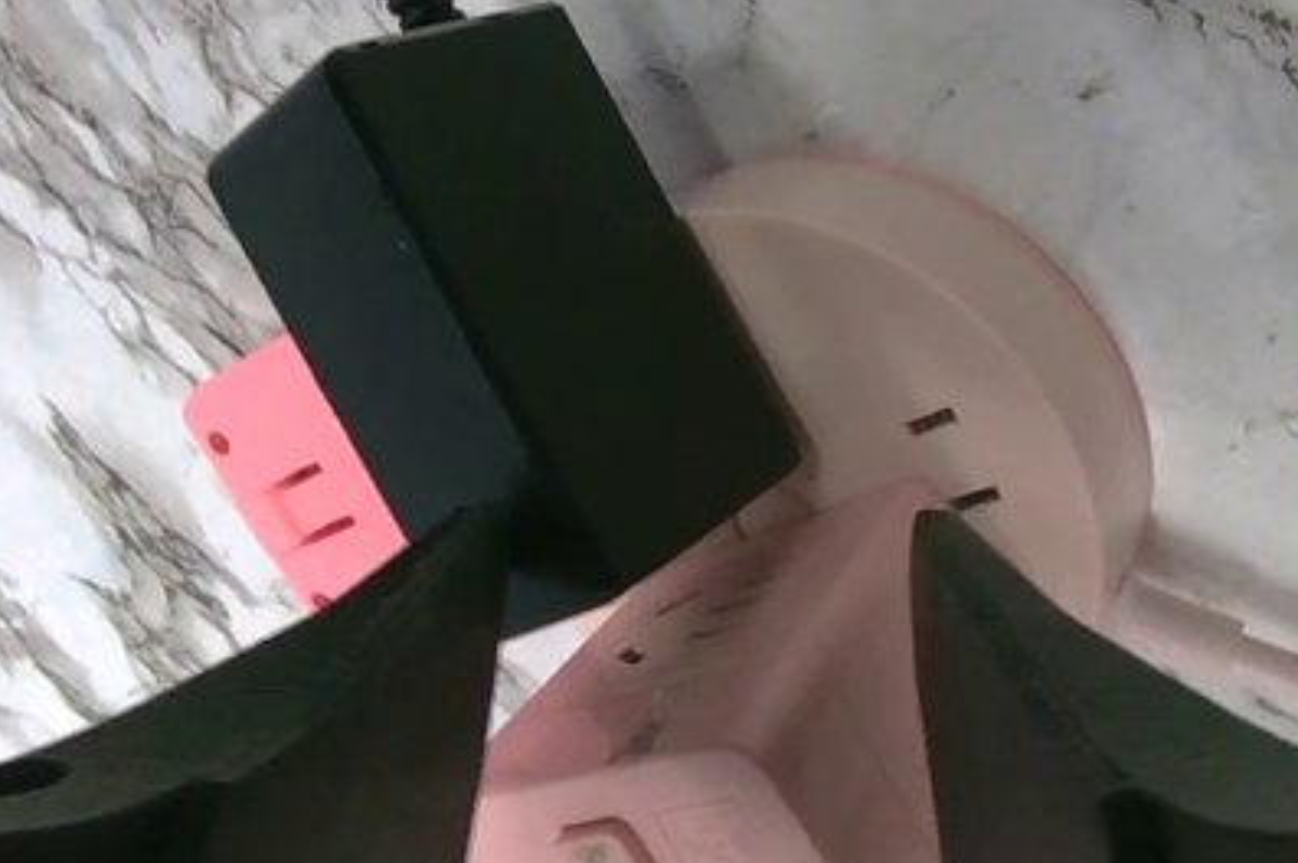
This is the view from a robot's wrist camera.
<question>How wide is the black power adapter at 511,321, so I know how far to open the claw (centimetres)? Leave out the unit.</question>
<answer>5.0</answer>
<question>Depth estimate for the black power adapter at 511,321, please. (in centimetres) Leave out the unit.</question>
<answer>14.8</answer>
